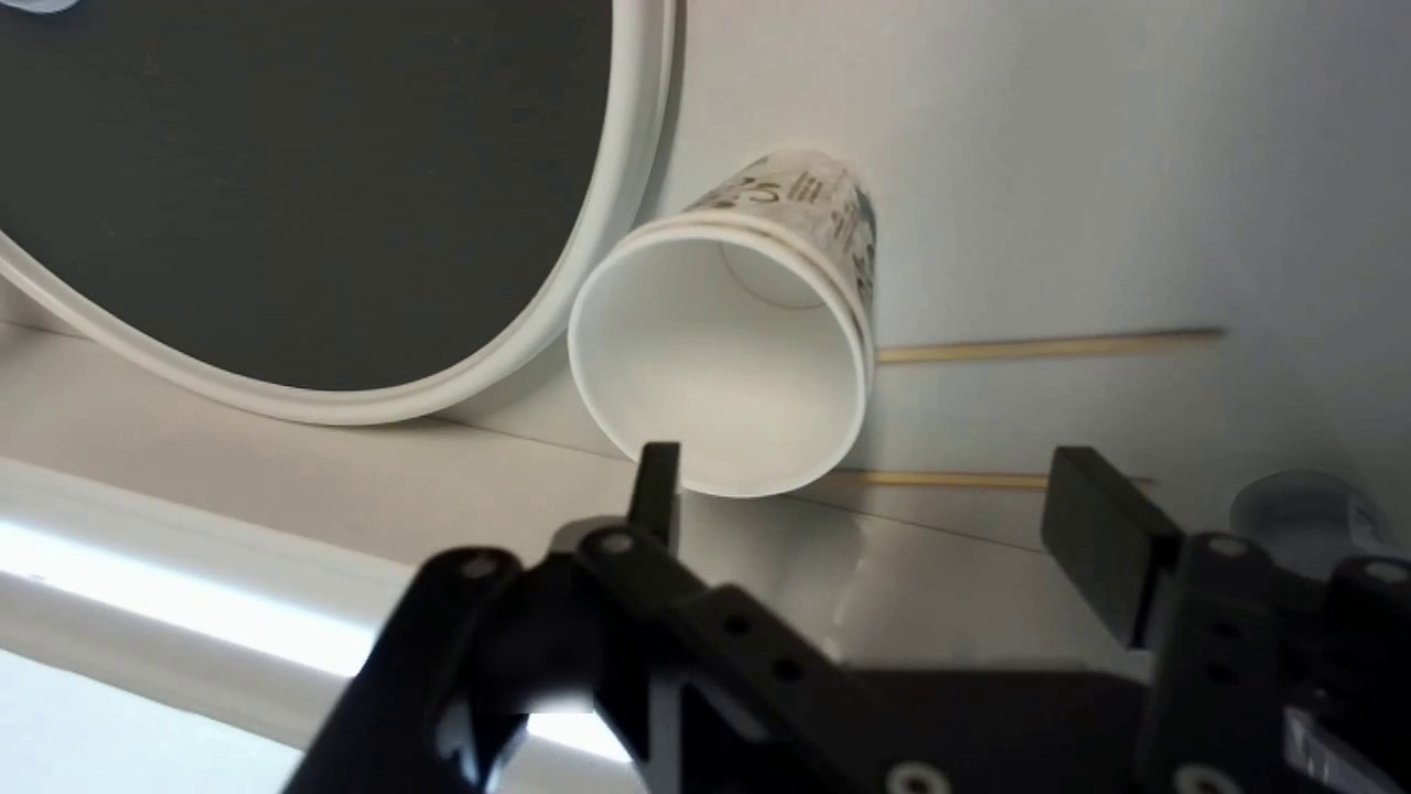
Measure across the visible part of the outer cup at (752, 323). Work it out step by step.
Physical size ≈ 8.4 cm
Edge pixels: (570, 322), (870, 325)
Apparent size = √((870 − 570)² + (325 − 322)²) = 300 px
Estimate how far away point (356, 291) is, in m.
0.386
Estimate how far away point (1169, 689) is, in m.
0.083
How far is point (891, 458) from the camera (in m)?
0.377
